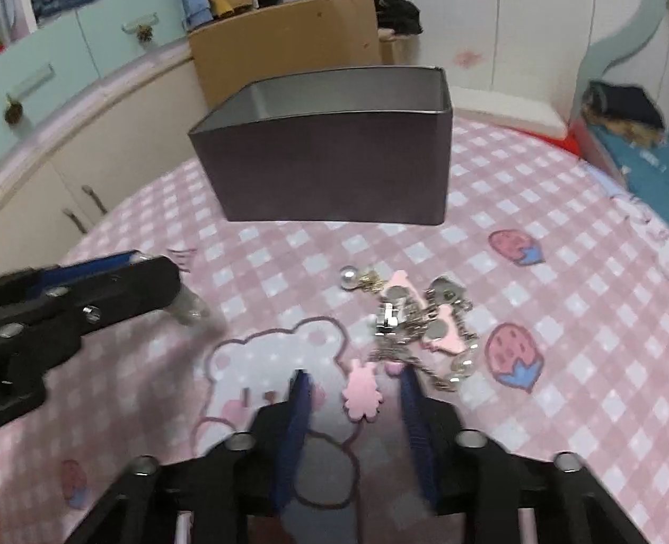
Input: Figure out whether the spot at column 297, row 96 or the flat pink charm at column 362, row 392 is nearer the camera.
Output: The flat pink charm at column 362, row 392 is in front.
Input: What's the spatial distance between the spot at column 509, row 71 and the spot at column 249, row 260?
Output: Straight line: 147.2cm.
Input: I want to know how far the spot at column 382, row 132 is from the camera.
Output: Roughly 14.5cm.
